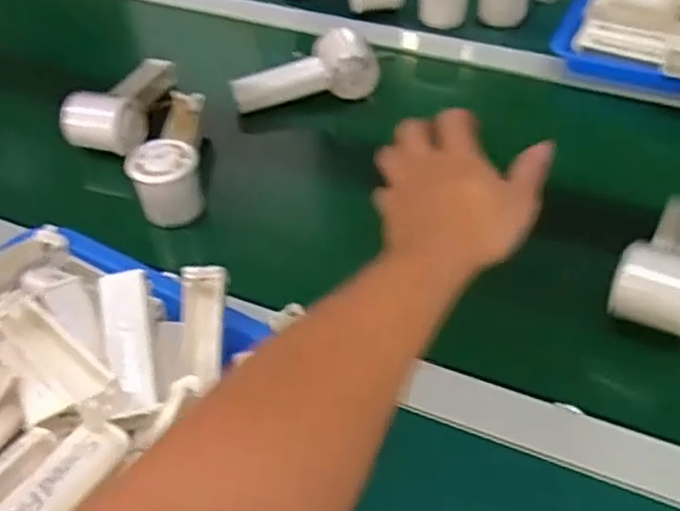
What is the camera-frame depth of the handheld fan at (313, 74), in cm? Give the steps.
Edge pixels: (229, 82), (379, 64)
Real size parallel to the image plane ≈ 15.8 cm
Size in the image = √((379 − 229)² + (82 − 64)²) = 151 px
Focal length ≈ 730 px
Depth = focal length × real size ÷ size in the image = 730 × 15.8 ÷ 151 = 76.4 cm
